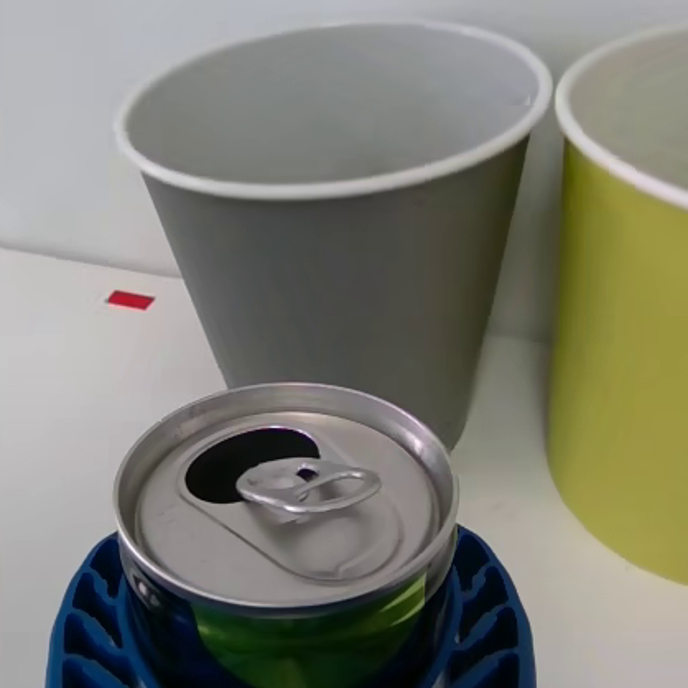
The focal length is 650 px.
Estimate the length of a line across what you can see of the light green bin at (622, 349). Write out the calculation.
Actual span ~ 26.5 cm
Opposite edges: (617, 41), (617, 552)
Apparent span = 552 - 41 = 511 px
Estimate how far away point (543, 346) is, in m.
0.485
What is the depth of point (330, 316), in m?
0.290
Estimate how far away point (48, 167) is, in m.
0.586
